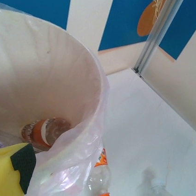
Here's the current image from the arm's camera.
Query: What is the depth value of the bin @ (73, 61)? Round it. Spell it out.
Result: Thirty-one centimetres.
Query: Estimate the distance between the camera and the orange-labelled bottle @ (47, 130). Round it. Spell it out.
Result: Thirty-four centimetres.
Query: Side offset from my fingertips to the orange-labelled bottle @ (47, 130)? Round it. Spell it out.
Result: Left by fourteen centimetres.
Query: What side-to-side motion aligns the claw with the bin @ (73, 61)? Round it. Spell it out.
Result: Left by eight centimetres.
